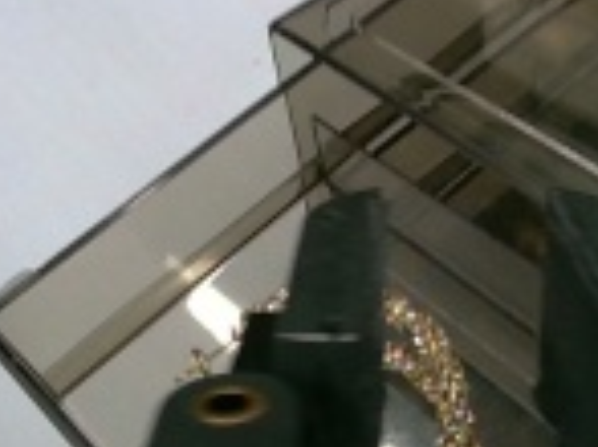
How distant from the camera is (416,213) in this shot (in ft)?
0.51

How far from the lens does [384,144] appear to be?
150 millimetres

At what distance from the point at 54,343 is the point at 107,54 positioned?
0.659 feet

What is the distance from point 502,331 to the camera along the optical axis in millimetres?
154

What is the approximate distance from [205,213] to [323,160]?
0.083 ft

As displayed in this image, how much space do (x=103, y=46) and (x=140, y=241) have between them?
0.20 metres

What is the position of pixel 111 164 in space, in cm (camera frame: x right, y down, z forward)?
(-5.9, -1.9, 29.1)

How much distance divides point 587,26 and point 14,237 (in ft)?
0.58

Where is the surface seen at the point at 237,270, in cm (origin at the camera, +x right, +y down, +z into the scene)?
(-1.1, 0.9, 17.0)

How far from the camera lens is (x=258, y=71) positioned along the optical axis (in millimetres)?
310

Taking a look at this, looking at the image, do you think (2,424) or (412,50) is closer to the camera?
(412,50)

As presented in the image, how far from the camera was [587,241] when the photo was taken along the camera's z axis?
0.09m

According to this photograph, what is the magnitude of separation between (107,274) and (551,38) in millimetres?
121

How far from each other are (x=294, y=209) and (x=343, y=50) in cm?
3.7

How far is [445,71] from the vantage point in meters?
0.18

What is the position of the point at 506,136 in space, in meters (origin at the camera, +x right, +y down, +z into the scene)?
(0.032, -0.013, 0.132)

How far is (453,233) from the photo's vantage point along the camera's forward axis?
149mm

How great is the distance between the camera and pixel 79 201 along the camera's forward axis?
28.3cm

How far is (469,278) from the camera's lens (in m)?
0.15
